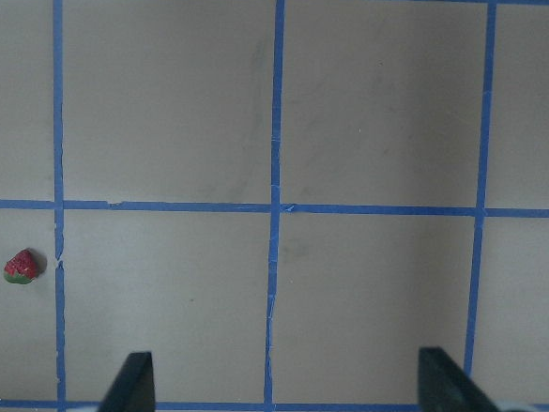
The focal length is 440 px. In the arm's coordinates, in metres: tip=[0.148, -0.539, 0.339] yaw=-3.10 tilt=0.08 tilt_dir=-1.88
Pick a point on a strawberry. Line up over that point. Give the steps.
Strawberry: at (20, 267)
Spot straight below the gripper: (255, 246)
Offset right in the picture: about -0.256 m
Offset up in the picture: about -0.016 m
Picture right, in the arm's axes = (cos(yaw), sin(yaw)) = (cos(-3.10), sin(-3.10)) = (-0.999, -0.042)
Picture up, in the arm's axes = (-sin(yaw), cos(yaw)) = (0.042, -0.999)
Move = offset right * picture right + offset up * picture up = -0.256 * (-0.999, -0.042) + (-0.016) * (0.042, -0.999) = (0.255, 0.027) m
New position = tip + move = (0.148, -0.539) + (0.255, 0.027) = (0.403, -0.512) m
Length of the move = sqrt(0.255^2 + 0.027^2) = 0.256 m
Lined up before moving (within 0.02 m)? 0.256 >= 0.02, so no
